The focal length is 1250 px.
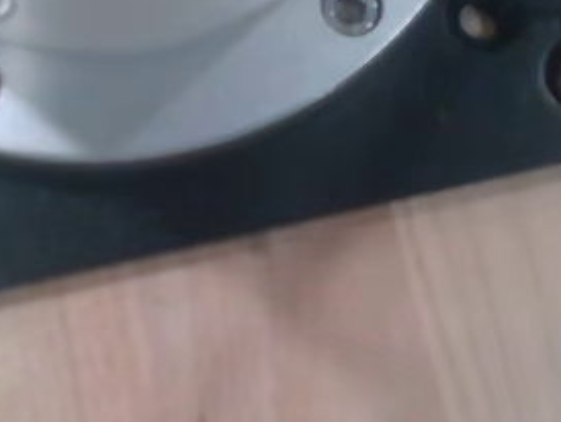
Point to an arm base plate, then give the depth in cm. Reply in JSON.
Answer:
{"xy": [154, 175], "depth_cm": 16.9}

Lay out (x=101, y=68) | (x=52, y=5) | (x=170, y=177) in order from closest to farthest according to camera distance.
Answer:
(x=52, y=5) < (x=101, y=68) < (x=170, y=177)

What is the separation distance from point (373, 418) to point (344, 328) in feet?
0.045

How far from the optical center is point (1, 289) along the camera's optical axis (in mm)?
179

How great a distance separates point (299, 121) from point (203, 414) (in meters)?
0.046

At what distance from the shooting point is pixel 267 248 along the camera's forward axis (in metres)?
0.186

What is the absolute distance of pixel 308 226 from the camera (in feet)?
0.614

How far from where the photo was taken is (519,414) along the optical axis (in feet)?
0.614

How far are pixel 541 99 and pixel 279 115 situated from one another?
46 millimetres

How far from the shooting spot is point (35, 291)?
182 mm

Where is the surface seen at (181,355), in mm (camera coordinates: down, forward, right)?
(21, 183, -14)

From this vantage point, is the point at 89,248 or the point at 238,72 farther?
the point at 89,248

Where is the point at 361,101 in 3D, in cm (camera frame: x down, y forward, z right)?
(-1.5, 17.1, 1.1)

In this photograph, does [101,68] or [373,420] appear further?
[373,420]

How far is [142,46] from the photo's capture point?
0.136 meters

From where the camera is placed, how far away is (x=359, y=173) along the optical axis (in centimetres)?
18.5

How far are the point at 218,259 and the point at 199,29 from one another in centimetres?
5.7

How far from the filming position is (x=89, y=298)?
0.600 feet
